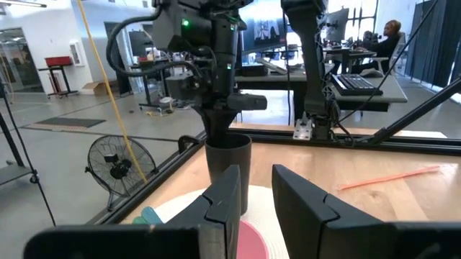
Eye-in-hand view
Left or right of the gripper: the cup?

left

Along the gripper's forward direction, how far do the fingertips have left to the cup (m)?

about 0.246 m

